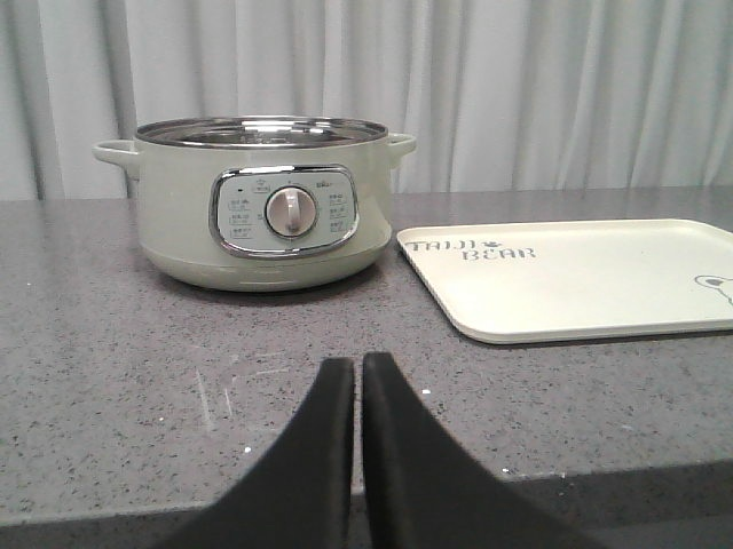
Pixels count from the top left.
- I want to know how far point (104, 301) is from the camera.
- 0.489 m
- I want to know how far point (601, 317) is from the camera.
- 0.451 m
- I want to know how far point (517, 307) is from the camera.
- 0.468 m
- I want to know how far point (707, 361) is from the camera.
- 0.397 m
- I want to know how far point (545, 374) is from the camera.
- 0.379 m
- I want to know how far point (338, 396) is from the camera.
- 0.097 m
